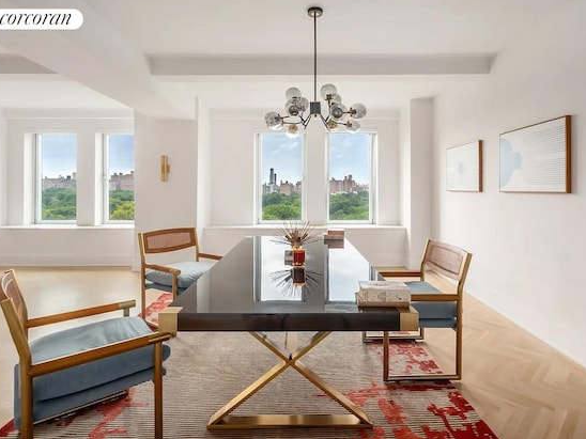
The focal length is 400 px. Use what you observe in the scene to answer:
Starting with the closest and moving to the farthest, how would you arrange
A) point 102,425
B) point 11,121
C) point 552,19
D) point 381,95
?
1. point 102,425
2. point 552,19
3. point 381,95
4. point 11,121

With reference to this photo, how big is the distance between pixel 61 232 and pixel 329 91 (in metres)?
5.62

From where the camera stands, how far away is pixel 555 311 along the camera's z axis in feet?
10.2

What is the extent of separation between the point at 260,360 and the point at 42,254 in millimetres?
5578

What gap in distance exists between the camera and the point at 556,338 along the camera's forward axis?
10.1 feet

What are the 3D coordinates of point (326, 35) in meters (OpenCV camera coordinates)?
(0.31, -1.68, 3.64)

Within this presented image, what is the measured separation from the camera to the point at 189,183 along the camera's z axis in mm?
6103

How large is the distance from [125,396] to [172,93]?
12.0 ft

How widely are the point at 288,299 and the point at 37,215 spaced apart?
7.26 metres

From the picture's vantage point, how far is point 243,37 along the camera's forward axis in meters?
3.71

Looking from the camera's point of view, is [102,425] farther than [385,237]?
No

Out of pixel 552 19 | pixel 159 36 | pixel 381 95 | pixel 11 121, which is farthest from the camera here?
pixel 11 121

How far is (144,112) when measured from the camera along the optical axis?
5.60 metres

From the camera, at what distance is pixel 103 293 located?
16.3 feet

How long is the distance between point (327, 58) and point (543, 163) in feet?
7.53

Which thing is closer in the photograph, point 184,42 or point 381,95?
point 184,42

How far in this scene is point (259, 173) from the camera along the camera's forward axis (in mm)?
7074

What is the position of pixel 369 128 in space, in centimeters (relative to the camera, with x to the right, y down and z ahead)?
(132, -156, 683)

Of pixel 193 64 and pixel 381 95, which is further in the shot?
pixel 381 95

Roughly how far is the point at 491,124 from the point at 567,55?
123 cm

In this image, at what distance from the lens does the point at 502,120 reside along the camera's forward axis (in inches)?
153

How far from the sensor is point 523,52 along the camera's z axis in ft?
11.4

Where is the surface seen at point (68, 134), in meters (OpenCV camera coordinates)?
(-3.90, -1.50, 7.16)
